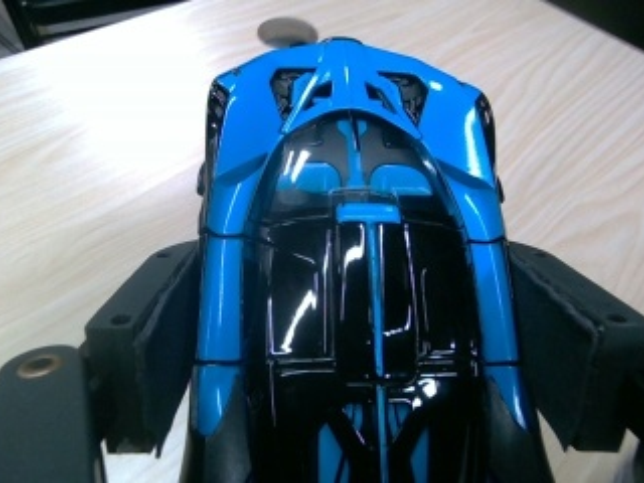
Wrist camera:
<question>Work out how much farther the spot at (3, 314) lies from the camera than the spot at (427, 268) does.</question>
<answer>115 mm</answer>
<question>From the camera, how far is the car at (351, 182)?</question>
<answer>85 mm</answer>
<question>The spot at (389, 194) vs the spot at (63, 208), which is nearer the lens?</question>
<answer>the spot at (389, 194)</answer>
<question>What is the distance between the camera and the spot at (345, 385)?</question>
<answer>75 mm</answer>
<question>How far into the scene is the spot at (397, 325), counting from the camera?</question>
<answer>78 mm</answer>
